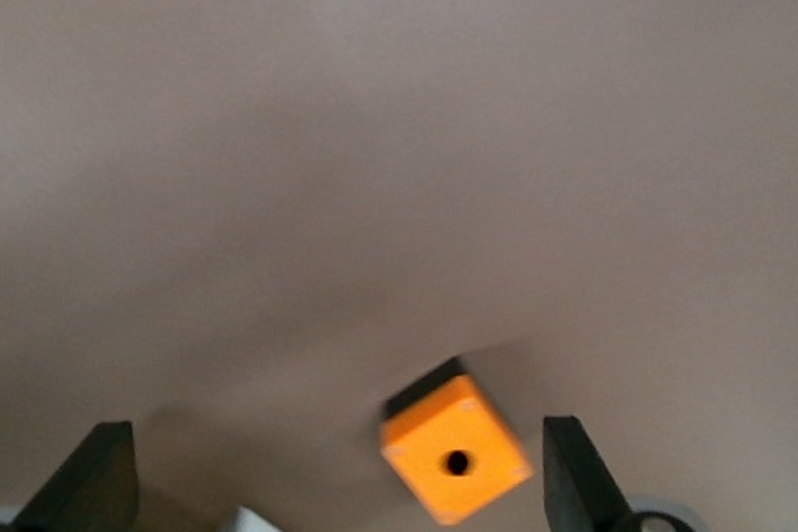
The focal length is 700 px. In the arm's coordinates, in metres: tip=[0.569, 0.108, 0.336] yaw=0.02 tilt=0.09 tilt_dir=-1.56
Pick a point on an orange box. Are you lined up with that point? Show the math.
Orange box: pixel (457, 459)
Where the gripper would land: (366, 161)
Gap right in the image: about 0.064 m
Gap up in the image: about -0.210 m
Image right, in the arm's axes = (cos(yaw), sin(yaw)) = (cos(0.02), sin(0.02)) = (1.000, 0.020)
Image up, in the arm's axes = (-sin(yaw), cos(yaw)) = (-0.020, 1.000)
Move = gap right * image right + gap up * image up = 0.064 * (1.000, 0.020) + (-0.210) * (-0.020, 1.000) = (0.068, -0.209) m
Goal = tip + move = (0.569, 0.108) + (0.068, -0.209) = (0.637, -0.101) m
Distance to move = sqrt(0.068^2 + (-0.209)^2) = 0.220 m
Lined up (within 0.02 m)? 0.220 >= 0.02, so no
